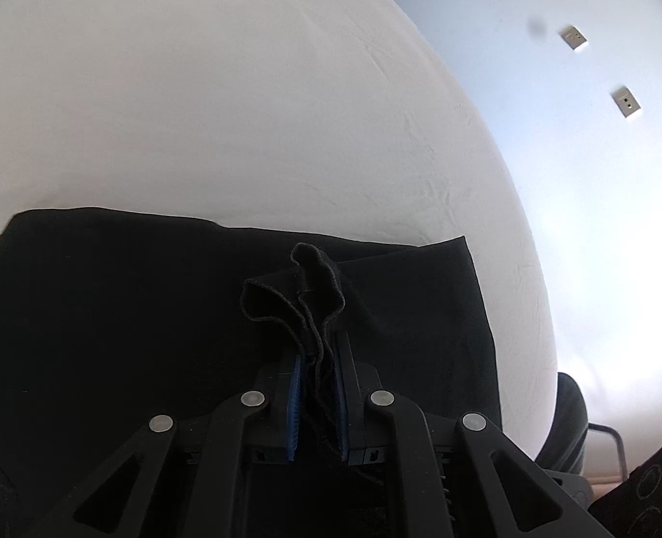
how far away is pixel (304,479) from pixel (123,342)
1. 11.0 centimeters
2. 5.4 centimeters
1. 11.0 centimeters
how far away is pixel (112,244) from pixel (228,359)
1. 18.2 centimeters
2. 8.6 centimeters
2. 8.6 centimeters
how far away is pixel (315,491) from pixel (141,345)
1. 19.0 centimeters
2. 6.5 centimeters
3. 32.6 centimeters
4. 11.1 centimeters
4. 11.1 centimeters
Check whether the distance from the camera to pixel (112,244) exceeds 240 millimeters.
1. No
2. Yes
1. No
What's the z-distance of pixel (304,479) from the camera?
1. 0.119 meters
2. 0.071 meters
1. 0.119 meters
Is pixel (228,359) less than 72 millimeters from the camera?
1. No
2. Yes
1. No
